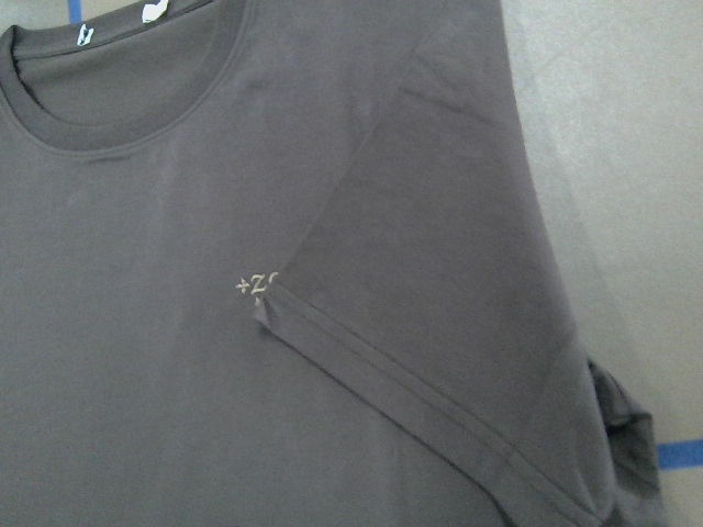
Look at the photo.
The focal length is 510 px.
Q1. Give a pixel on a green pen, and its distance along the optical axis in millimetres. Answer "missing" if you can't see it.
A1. missing

Q2. Taking point <655, 511> as the reference, how far behind it is point <84, 424> in depth?
A2. ~97 millimeters.

Q3. What distance separates the pale chest lettering from the camera? Answer "missing" if you can't see it.
A3. ~288 millimeters.

